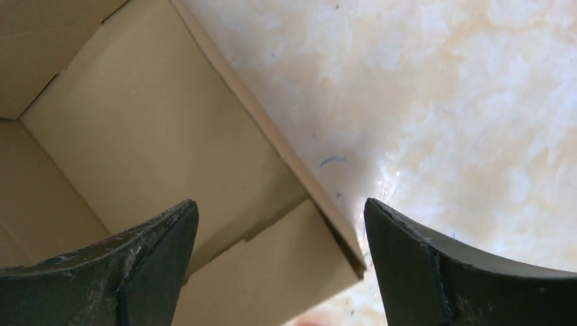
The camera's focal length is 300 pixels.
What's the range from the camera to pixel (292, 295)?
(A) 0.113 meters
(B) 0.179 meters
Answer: (B) 0.179 meters
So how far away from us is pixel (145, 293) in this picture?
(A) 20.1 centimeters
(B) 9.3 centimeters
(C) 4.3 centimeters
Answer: (B) 9.3 centimeters
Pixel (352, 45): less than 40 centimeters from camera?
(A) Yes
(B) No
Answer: (A) Yes
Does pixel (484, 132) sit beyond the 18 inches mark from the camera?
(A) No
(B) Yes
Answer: (A) No
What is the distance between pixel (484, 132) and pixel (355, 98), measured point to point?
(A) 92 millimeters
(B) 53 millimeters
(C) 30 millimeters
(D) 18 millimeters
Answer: (A) 92 millimeters
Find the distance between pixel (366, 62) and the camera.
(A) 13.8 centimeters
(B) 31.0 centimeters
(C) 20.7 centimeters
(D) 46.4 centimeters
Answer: (C) 20.7 centimeters
